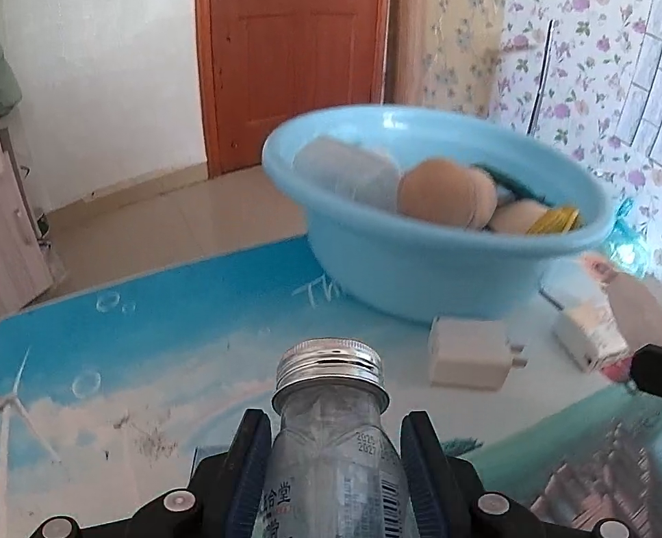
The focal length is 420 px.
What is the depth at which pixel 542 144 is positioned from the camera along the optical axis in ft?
1.093

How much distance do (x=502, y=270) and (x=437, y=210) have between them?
0.053 meters

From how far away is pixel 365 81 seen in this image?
187.8 centimetres

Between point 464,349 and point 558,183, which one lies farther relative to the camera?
point 558,183

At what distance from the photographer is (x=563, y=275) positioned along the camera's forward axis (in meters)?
0.333

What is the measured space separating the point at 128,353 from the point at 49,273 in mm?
926

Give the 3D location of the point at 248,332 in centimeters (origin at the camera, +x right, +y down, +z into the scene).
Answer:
(-5.4, 4.1, 26.8)

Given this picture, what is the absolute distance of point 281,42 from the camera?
5.062 feet

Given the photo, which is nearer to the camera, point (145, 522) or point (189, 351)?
point (145, 522)

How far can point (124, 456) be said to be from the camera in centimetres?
18.8

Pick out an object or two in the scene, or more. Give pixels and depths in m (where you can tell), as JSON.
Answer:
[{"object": "clear bottle", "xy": [337, 528]}, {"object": "white charger", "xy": [471, 361], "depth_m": 0.220}, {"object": "blue basin", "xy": [439, 272], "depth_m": 0.220}, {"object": "bench", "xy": [139, 374], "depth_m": 0.234}]

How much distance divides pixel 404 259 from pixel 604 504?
17.7 centimetres

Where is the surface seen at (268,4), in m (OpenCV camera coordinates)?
(-0.242, -1.053, 1.414)

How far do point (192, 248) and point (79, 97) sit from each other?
0.715m

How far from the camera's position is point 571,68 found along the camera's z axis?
1187mm

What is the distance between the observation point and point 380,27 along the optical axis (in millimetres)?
1739

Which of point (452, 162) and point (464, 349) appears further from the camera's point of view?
point (464, 349)

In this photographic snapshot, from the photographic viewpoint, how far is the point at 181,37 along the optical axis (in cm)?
131.5
